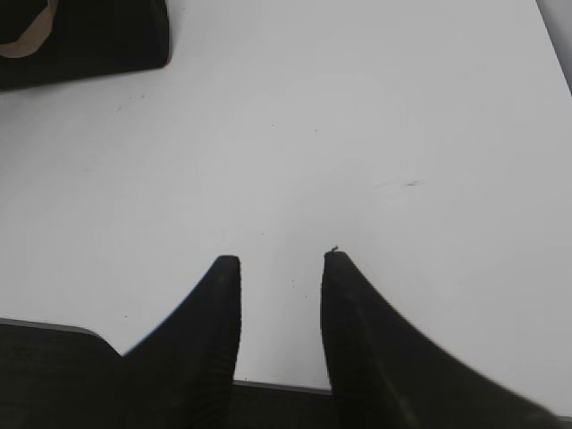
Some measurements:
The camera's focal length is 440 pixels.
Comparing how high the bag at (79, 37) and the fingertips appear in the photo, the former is higher.
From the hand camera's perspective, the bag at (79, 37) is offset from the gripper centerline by 1.5in up.
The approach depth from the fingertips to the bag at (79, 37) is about 14.0in.
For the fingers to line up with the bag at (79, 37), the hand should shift 7.4in left.
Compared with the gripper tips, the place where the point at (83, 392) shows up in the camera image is lower.
